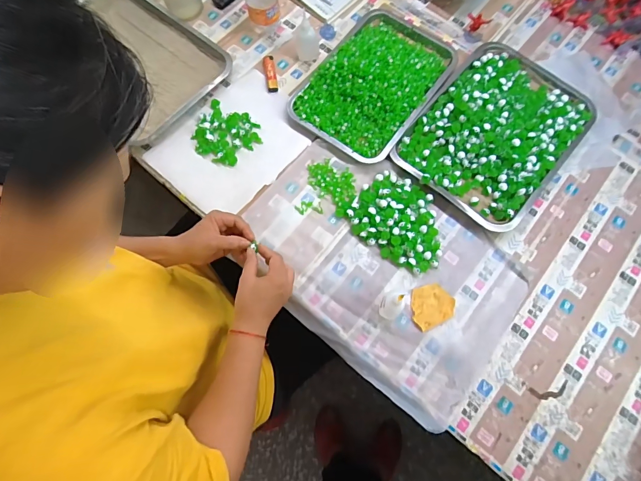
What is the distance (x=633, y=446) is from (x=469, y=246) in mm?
354

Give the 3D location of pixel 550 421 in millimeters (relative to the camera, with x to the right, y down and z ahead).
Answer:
(333, 262, 503)

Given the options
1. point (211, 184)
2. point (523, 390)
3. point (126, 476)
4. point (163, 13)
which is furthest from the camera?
point (163, 13)

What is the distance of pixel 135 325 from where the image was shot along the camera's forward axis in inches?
16.13

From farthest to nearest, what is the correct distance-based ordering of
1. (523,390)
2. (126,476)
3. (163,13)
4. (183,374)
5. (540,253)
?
(163,13) → (540,253) → (523,390) → (183,374) → (126,476)

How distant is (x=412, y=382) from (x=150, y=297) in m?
0.392

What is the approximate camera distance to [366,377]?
55.4cm

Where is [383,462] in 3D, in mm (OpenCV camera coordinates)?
(191, 662, 1084)

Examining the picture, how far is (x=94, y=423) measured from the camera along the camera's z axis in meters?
0.299

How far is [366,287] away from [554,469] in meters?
0.364

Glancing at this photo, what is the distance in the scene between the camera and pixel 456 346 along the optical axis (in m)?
0.553

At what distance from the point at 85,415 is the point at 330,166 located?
0.484m

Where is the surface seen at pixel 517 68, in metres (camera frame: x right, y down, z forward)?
(0.371, -0.323, 0.661)

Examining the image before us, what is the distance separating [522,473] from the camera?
0.489 meters

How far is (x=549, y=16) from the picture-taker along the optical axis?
0.706 m

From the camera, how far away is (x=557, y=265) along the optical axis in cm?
56.3

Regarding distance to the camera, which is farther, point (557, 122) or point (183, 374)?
point (557, 122)

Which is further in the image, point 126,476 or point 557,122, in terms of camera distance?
point 557,122

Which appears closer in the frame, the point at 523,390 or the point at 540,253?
the point at 523,390

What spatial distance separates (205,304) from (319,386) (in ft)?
2.323

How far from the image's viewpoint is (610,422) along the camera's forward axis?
49.2cm

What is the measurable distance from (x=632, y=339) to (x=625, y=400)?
0.287ft

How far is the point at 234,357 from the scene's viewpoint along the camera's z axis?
1.593ft
